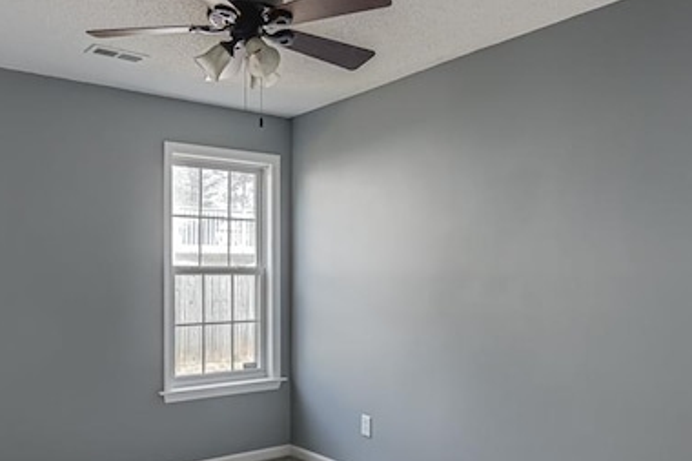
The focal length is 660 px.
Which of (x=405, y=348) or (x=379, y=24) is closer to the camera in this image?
(x=379, y=24)

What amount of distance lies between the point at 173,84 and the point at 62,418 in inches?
83.5

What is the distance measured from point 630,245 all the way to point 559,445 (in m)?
0.99

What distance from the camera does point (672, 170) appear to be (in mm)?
2859

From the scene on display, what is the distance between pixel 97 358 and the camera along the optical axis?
386cm

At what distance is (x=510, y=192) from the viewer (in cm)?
346

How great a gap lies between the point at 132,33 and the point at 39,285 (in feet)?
6.23

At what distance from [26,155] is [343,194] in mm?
1980

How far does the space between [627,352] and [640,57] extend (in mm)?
1257

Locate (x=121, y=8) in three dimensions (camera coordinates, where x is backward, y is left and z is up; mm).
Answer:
(-2907, 995, 974)

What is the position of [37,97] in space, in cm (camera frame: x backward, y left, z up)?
(-374, 179, 77)

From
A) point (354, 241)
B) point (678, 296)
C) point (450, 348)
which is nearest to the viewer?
point (678, 296)

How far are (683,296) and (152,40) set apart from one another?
2670 mm

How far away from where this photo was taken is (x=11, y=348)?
353cm

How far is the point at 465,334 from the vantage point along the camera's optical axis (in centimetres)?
362

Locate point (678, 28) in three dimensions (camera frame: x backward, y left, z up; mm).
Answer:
(-2883, -1325, 802)

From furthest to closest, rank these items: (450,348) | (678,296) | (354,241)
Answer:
(354,241) > (450,348) > (678,296)

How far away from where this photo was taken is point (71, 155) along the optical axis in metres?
3.85

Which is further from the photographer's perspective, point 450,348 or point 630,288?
point 450,348

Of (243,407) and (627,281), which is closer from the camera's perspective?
(627,281)

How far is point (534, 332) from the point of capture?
10.9ft

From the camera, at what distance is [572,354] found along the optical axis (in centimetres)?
315

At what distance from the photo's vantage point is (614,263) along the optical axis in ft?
9.93
